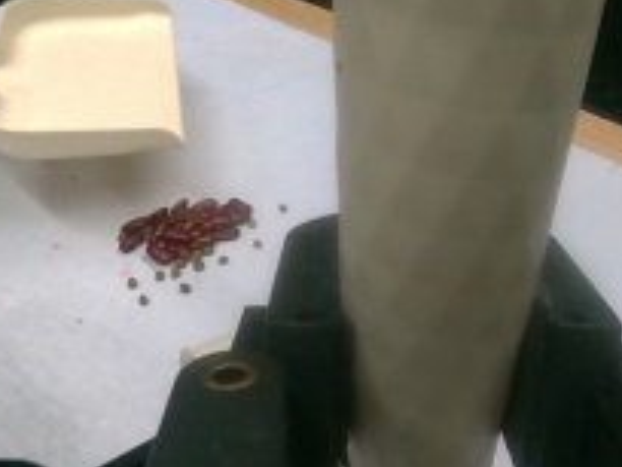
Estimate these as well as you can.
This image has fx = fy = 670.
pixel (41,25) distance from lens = 44.4 centimetres
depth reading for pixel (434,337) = 7.4 centimetres
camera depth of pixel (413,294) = 7.1 centimetres
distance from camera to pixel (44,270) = 34.0 centimetres
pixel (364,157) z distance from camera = 6.5 centimetres
